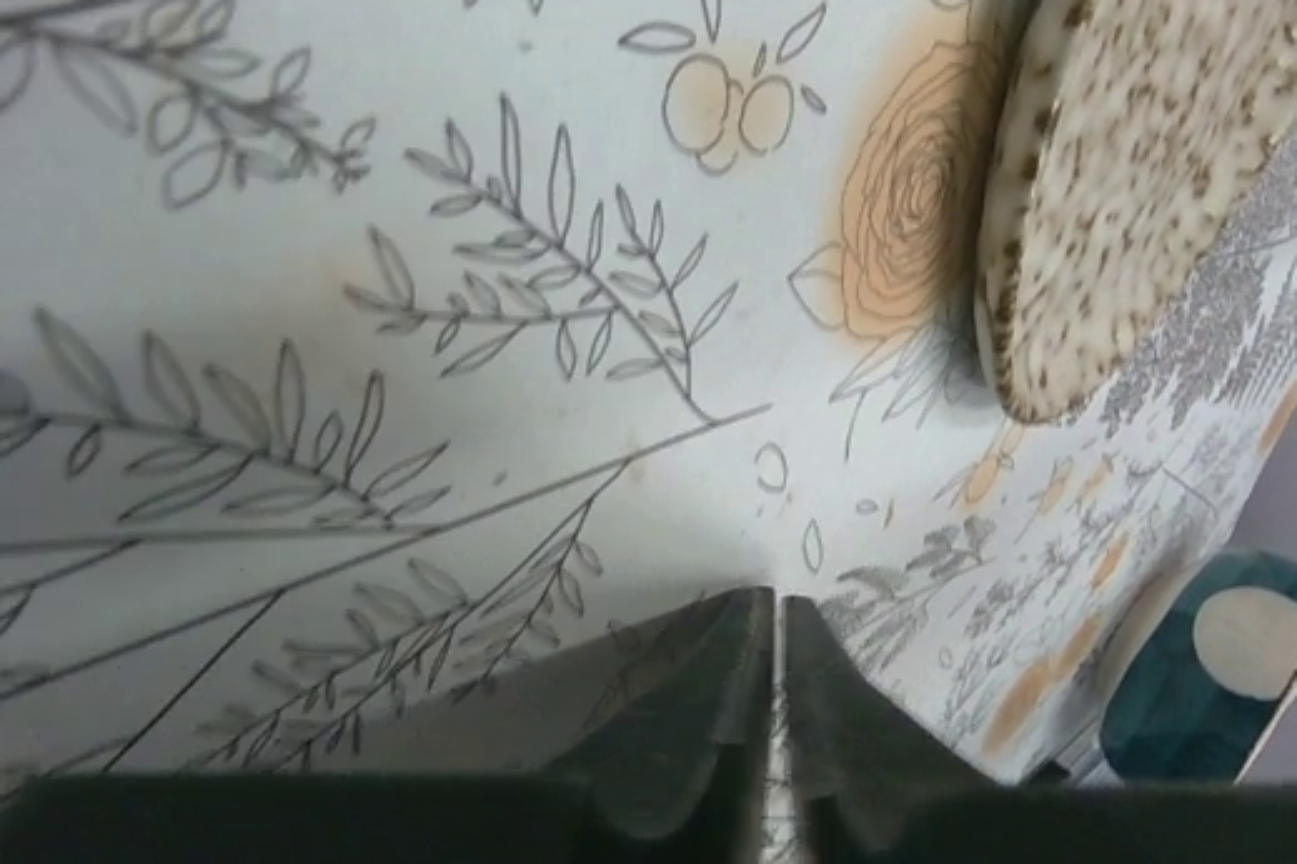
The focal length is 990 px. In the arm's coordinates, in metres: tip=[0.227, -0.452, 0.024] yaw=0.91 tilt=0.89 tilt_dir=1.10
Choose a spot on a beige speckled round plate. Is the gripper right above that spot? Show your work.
Beige speckled round plate: at (1188, 23)
Where the gripper would land: (752, 603)
Gap right in the image ≈ 0.096 m
Gap up in the image ≈ 0.065 m
Image right, in the arm's axes = (cos(yaw), sin(yaw)) = (cos(0.91), sin(0.91)) = (0.614, 0.790)
Image up, in the arm's axes = (-sin(yaw), cos(yaw)) = (-0.790, 0.614)
Move = gap right × image right + gap up × image up = 0.096 × (0.614, 0.790) + 0.065 × (-0.790, 0.614) = (0.008, 0.116) m
Goal = tip + move = (0.227, -0.452) + (0.008, 0.116) = (0.235, -0.336) m
Length of the move = √(0.008² + 0.116²) = 0.116 m
Lined up (within 0.02 m)? 0.116 ≥ 0.02, so no
